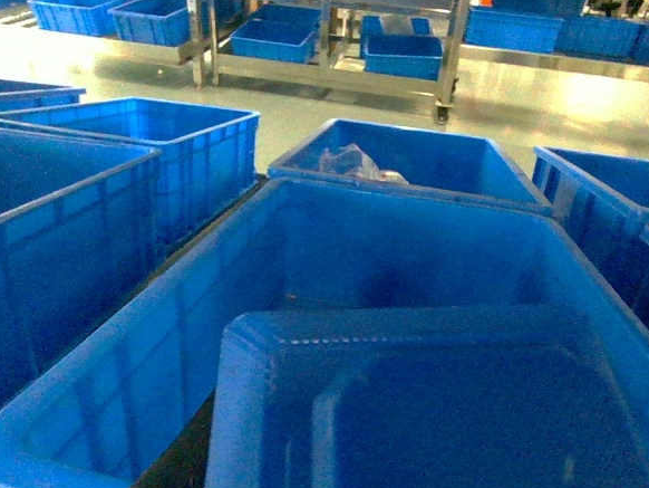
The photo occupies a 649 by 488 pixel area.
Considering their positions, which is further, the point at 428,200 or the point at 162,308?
the point at 428,200

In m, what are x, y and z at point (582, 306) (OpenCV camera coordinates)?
(0.210, 0.051, 0.359)

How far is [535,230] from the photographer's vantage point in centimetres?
48.7

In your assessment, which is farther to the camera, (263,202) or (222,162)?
(222,162)

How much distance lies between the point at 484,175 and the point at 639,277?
0.42 m

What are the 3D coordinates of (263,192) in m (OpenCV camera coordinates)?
(-0.064, -0.054, 0.480)

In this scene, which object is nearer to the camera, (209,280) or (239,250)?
(209,280)

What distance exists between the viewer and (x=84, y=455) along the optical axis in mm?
212

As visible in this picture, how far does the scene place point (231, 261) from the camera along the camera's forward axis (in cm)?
38.5

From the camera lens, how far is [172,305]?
0.942ft

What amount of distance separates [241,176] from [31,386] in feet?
2.57

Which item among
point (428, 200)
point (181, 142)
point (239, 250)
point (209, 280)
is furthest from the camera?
point (181, 142)

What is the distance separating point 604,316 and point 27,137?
0.71 meters

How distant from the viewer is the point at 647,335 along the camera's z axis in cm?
28.6

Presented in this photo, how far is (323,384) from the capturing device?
0.315 feet

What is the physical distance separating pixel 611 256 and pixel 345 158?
426mm

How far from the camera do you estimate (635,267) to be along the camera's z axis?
0.50 meters

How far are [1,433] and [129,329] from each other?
0.253ft

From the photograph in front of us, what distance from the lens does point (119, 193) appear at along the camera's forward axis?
52.1 centimetres

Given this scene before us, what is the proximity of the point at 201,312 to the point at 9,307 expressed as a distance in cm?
17.9

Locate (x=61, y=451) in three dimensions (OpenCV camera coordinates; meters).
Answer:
(-0.114, 0.091, 0.197)

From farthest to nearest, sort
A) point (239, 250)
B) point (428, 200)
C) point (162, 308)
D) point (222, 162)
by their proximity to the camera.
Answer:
point (222, 162) > point (428, 200) > point (239, 250) > point (162, 308)

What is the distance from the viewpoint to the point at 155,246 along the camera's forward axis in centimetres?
62.6
